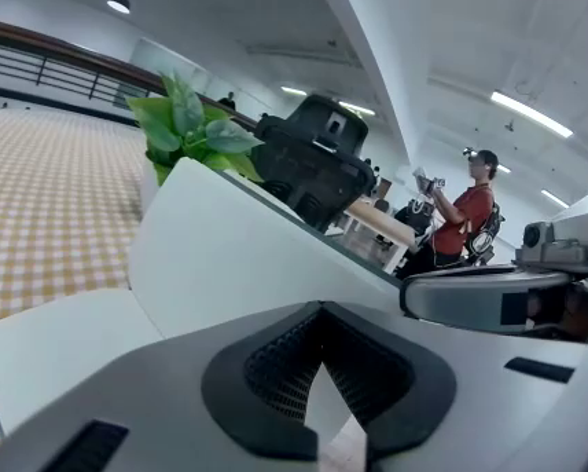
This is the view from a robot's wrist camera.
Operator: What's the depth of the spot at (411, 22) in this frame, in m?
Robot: 1.47m.
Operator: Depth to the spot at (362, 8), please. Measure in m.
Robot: 1.00m.
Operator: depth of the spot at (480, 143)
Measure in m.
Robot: 3.65m.
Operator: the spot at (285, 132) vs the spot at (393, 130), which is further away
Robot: The spot at (393, 130).
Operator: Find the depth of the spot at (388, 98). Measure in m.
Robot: 2.16m.
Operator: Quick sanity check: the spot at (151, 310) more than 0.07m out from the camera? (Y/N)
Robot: Y.
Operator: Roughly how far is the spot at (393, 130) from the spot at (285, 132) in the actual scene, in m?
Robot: 3.40m.
